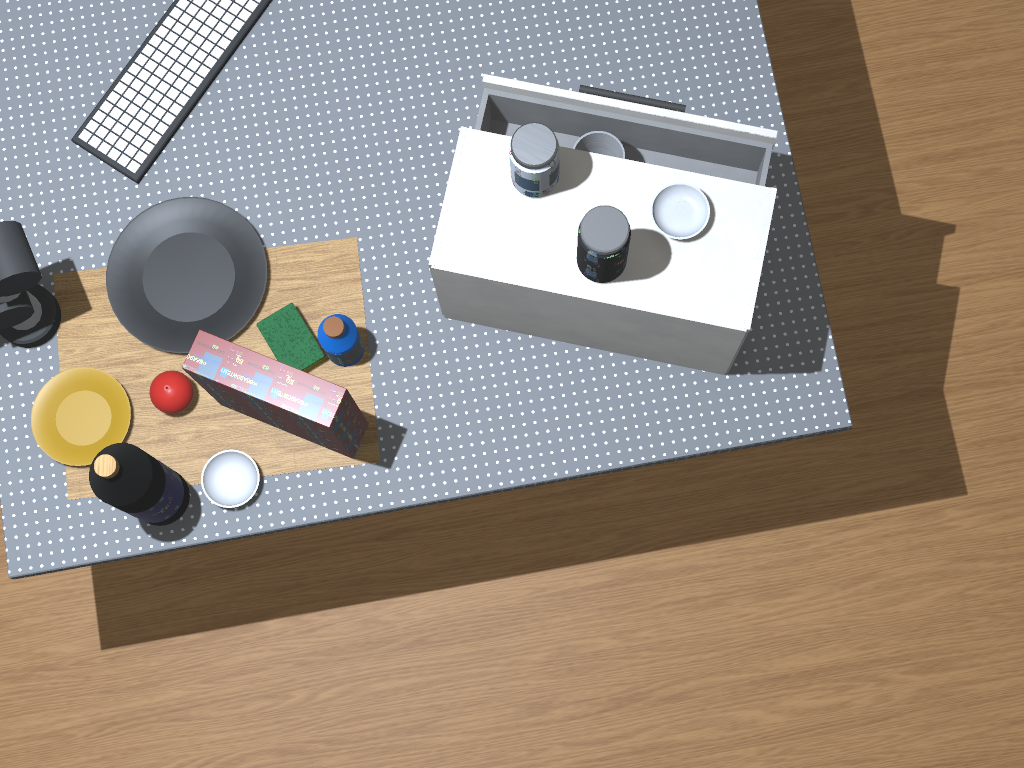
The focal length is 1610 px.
camera-to-keyboard seen at 165,82 minus camera-to-bottle seen at 138,484? Measure in meters. Reply in plain English. -> The camera's distance to the keyboard seen at 165,82 is greater than its distance to the bottle seen at 138,484 by 0.37m.
Can you tell me whether pixel 739,460 or the jar seen at 534,159 is closer to the camera? Reply in plain English. -> Measured from the camera, the closer of pixel 739,460 and the jar seen at 534,159 is the jar seen at 534,159.
Estimate depth: the bowl seen at 680,210. Measure in meters. Reply in plain English. -> The bowl seen at 680,210 has a depth from the camera of 2.22m.
Pixel 914,387 is it farther from camera than pixel 164,334? True or false? -> true
nearer the camera? pixel 538,129 or pixel 695,71
Reply in plain English. -> Between pixel 538,129 and pixel 695,71, the one more in the foreground is pixel 538,129.
What's the length of the vector from the bottle seen at 138,484 to the keyboard seen at 165,82? Measure in meters. Reply in plain English. -> The distance from the bottle seen at 138,484 to the keyboard seen at 165,82 is 0.72m.
